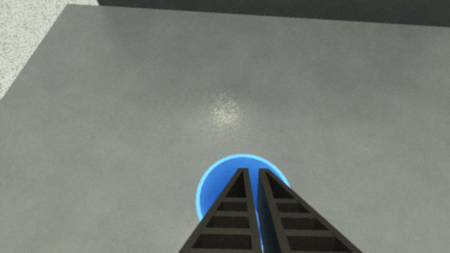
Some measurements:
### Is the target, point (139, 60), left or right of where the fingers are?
Left

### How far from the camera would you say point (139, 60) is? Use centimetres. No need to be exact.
About 43 cm

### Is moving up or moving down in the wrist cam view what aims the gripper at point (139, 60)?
Up

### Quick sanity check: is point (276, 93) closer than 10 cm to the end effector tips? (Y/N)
N

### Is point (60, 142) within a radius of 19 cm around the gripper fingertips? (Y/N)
N

